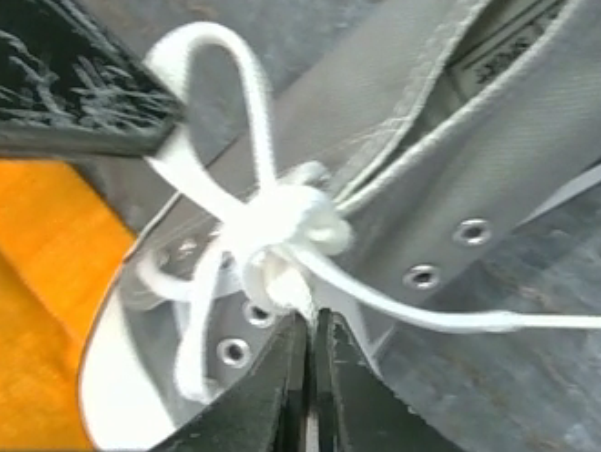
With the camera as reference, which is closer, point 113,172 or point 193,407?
point 193,407

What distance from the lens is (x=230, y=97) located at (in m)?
0.256

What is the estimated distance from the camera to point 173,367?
22.0cm

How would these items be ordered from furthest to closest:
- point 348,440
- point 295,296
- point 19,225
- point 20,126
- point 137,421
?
point 19,225, point 137,421, point 295,296, point 20,126, point 348,440

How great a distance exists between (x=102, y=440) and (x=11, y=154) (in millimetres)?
145

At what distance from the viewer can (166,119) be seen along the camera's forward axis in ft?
0.462

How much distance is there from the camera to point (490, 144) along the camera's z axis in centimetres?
14.4

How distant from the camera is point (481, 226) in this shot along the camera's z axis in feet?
0.515

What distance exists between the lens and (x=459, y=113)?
0.469ft

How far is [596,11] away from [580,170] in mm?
38

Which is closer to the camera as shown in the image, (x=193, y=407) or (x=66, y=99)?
(x=66, y=99)

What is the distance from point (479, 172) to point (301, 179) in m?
0.038

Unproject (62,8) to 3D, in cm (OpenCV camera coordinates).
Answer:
(-4.4, -4.1, 13.5)

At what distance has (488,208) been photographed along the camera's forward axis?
6.03 inches

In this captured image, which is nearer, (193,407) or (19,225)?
(193,407)

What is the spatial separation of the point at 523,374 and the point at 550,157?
79 mm

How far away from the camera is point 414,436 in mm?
85

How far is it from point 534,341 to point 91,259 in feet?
0.582

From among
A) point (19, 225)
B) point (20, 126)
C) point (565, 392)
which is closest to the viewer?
point (20, 126)

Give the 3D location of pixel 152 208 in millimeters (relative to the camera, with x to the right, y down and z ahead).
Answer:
(-59, -7, 286)

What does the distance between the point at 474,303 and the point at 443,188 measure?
2.53 inches

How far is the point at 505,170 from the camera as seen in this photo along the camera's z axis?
0.146 metres

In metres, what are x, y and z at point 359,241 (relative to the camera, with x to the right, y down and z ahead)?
(0.013, 0.004, 0.160)
